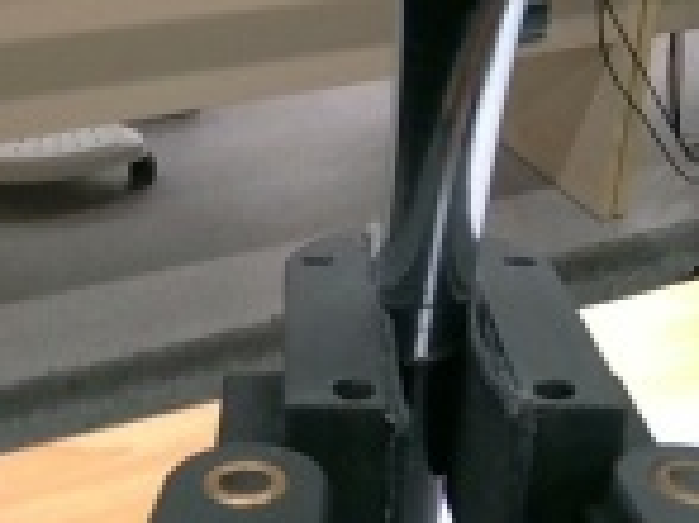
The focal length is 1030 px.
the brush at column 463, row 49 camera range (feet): 0.3
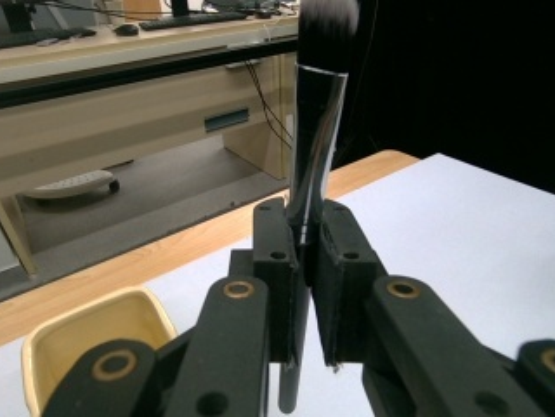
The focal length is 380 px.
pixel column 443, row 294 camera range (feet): 1.3
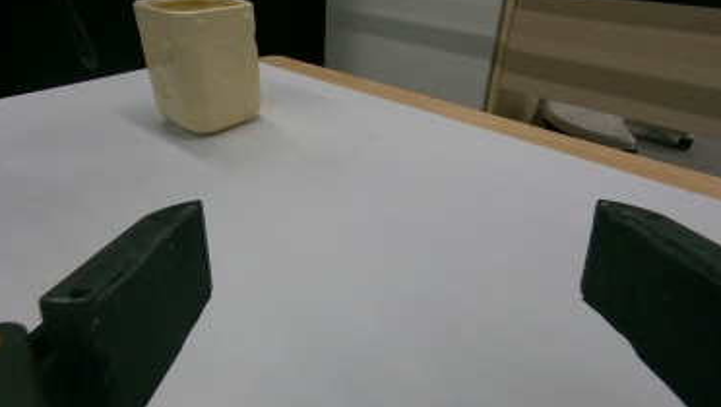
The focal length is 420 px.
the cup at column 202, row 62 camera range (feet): 1.2
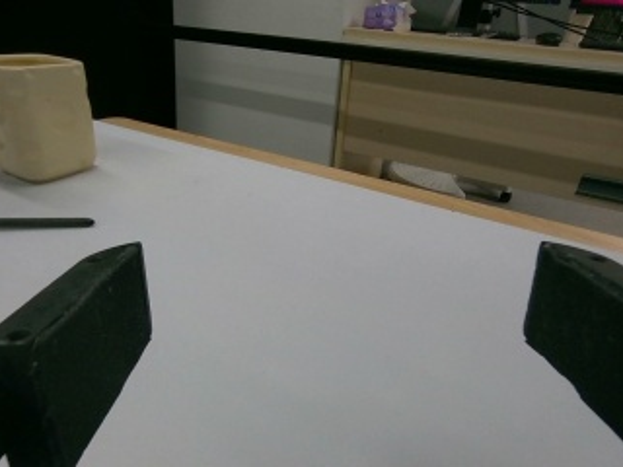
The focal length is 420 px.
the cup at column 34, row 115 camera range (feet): 1.2
